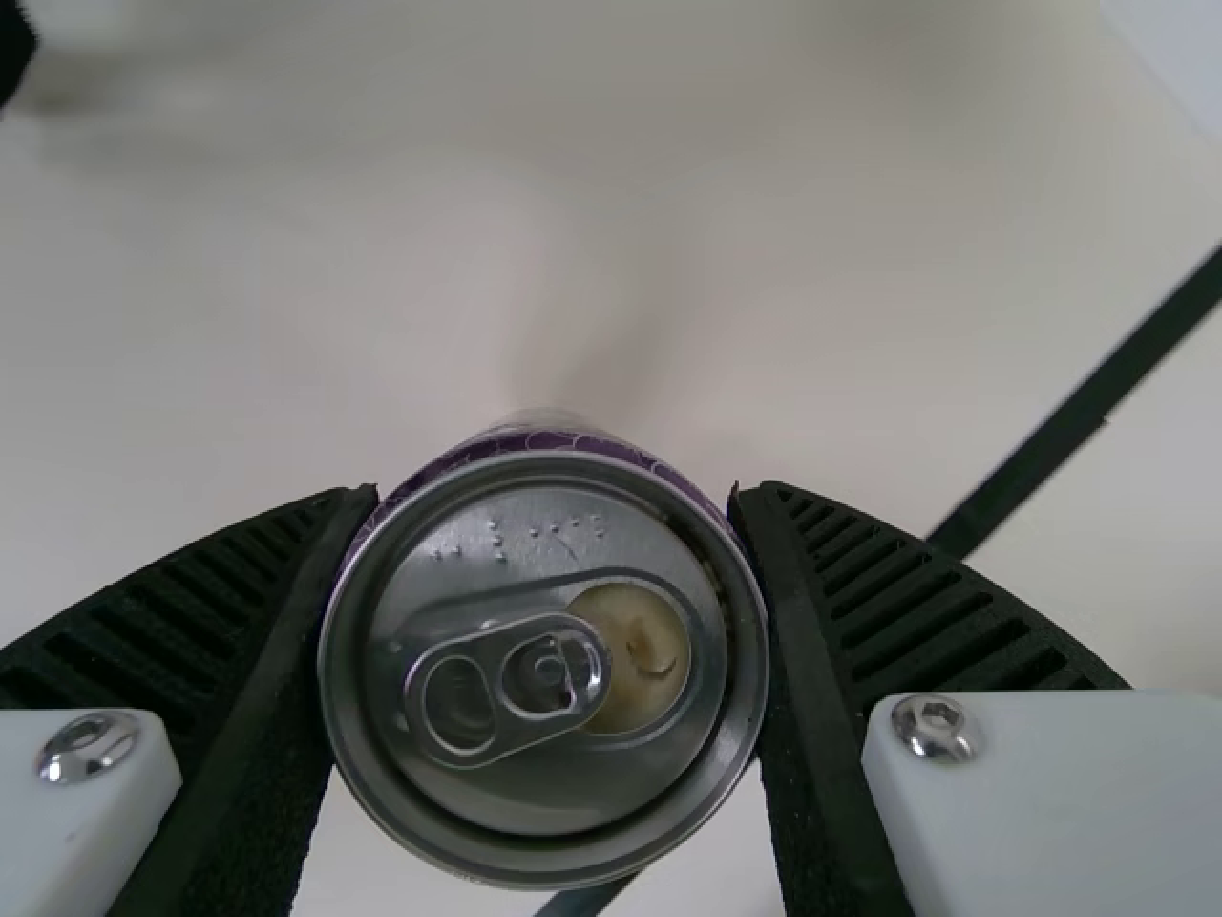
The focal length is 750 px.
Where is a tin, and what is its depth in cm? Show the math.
Pixel: (545, 640)
Endpoints: (444, 866), (648, 456)
Span in the image = √((648 − 444)² + (866 − 456)²) = 458 px
True span ≈ 5.6 cm
Depth = focal length × true span / span in the image = 750 × 5.6 / 458 = 9.2 cm
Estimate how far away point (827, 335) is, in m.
0.299
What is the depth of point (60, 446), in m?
0.280
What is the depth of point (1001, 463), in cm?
30.5
